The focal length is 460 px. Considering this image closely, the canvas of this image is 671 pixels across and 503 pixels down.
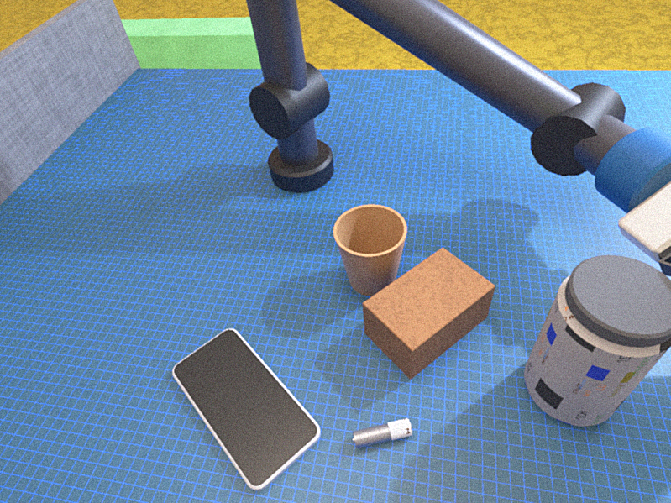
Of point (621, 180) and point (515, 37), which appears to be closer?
point (621, 180)

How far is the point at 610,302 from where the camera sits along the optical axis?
31.0 centimetres

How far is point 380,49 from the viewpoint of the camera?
7.987 feet

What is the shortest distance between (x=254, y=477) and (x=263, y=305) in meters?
0.184

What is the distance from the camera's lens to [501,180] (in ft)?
2.032

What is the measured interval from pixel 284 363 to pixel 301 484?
0.116m

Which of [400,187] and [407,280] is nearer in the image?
[407,280]

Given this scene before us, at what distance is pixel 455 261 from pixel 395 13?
0.249 meters

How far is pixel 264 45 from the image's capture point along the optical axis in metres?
0.509

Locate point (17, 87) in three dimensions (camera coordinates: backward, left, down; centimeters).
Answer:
(-69.6, 48.7, -25.0)

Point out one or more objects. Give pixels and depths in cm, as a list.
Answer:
- battery [382,433]: 39.1 cm
- cup [370,238]: 51.8 cm
- jar [600,338]: 30.9 cm
- box [427,311]: 42.3 cm

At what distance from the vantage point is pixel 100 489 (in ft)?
1.294

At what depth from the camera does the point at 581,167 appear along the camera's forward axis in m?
0.474

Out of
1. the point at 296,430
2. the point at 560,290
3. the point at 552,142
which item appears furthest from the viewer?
the point at 552,142

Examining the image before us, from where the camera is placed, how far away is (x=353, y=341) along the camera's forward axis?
471 millimetres

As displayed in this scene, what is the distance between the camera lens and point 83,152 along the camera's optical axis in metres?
0.762

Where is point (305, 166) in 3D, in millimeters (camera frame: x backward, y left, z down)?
(-622, 41, -116)

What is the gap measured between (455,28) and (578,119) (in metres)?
0.149
